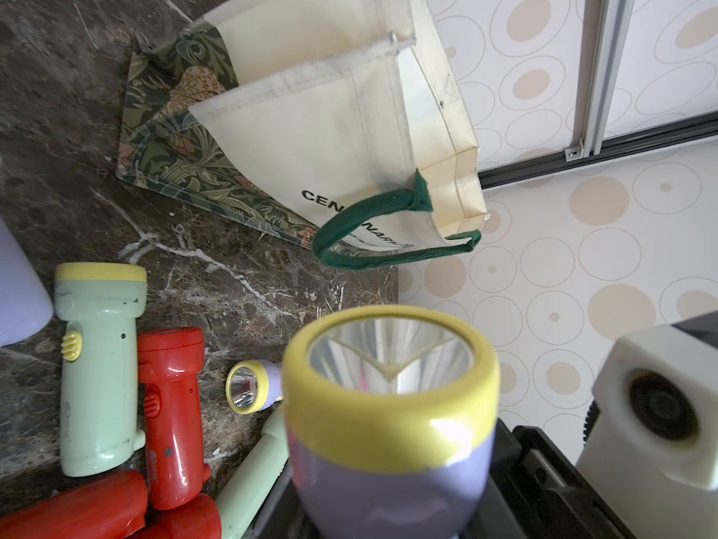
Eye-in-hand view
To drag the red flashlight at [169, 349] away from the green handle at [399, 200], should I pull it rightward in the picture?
no
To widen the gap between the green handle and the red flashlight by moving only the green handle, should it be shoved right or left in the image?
right
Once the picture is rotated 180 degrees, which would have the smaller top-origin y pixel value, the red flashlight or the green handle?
the red flashlight
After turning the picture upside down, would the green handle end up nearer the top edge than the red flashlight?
no
